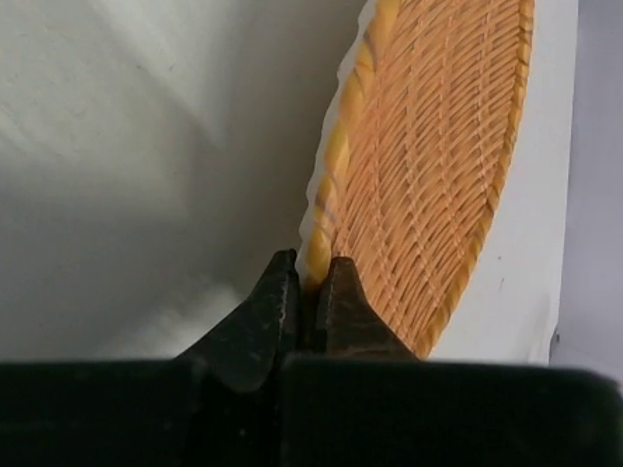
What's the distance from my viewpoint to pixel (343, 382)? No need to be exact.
Approximately 3 cm
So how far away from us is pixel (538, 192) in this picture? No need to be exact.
Approximately 45 cm
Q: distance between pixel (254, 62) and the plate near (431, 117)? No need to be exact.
Approximately 8 cm
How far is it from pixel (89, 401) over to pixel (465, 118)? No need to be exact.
Approximately 20 cm
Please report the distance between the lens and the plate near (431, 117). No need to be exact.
Approximately 19 cm
